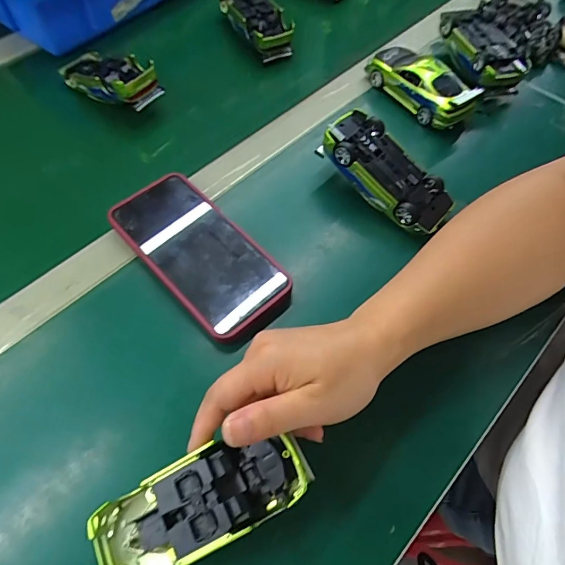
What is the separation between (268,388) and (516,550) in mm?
181

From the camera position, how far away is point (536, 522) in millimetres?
234

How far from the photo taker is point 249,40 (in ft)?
1.597

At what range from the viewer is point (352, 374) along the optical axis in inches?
9.31

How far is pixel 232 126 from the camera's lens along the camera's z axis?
18.21 inches

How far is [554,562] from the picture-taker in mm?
207

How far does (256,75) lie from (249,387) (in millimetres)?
426

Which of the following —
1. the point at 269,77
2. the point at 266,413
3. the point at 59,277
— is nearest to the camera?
the point at 266,413

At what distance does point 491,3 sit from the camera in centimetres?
53.2

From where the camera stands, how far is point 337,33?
0.612 meters

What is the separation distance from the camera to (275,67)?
504 millimetres

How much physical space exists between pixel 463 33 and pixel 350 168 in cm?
24.7

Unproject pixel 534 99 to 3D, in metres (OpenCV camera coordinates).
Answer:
(0.283, -0.205, 0.465)

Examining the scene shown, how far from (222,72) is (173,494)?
493mm

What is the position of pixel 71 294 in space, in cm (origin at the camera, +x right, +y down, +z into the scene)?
(-17.5, 1.1, 33.1)

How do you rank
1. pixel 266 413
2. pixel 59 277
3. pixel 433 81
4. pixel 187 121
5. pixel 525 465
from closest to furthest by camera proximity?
pixel 266 413 → pixel 525 465 → pixel 59 277 → pixel 433 81 → pixel 187 121

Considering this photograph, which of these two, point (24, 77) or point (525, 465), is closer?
point (525, 465)

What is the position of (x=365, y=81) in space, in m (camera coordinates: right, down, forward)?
(0.096, -0.233, 0.480)

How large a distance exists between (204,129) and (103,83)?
0.357 feet

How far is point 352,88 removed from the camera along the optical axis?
0.476 m

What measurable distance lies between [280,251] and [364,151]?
4.54 inches

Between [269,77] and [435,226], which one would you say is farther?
[269,77]

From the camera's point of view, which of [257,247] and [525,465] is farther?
[257,247]
